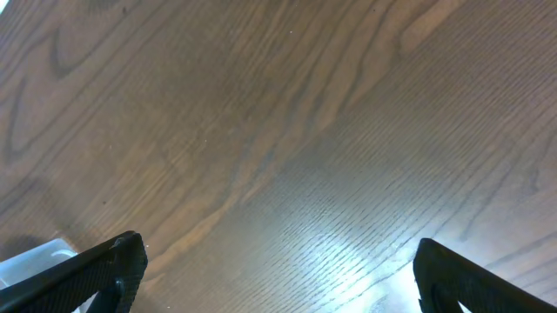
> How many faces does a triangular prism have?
Five faces
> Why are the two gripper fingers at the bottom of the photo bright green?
They aren't green; both of the gripper fingers are black.
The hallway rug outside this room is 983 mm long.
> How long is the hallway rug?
The hallway rug is 983 mm long.
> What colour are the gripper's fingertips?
Black
> In this picture, how far from the camera is the spot at <35, 260>, in centimetres? Leave out the unit.
34.9
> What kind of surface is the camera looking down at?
It's looking down at a brown surface with a visible wood grain.
